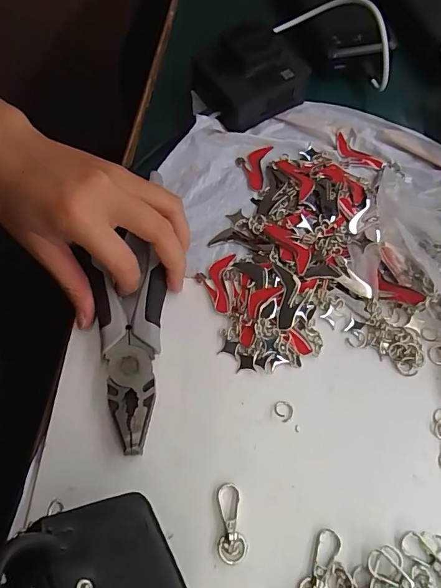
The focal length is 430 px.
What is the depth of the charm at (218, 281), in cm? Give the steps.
Edges: (227, 256), (221, 313)
Physical size ≈ 4.1 cm
Size in pixels = √((227 - 221)² + (313 - 256)²) = 57 px
Depth = focal length · physical size / size in pixels = 430 · 4.1 / 57 = 30.9 cm
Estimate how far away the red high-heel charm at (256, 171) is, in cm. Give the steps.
Edges: (255, 149), (255, 191)
Physical size ≈ 3.4 cm
Size in pixels = 191 - 149 = 42 px
Depth = focal length · physical size / size in pixels = 430 · 3.4 / 42 = 34.8 cm
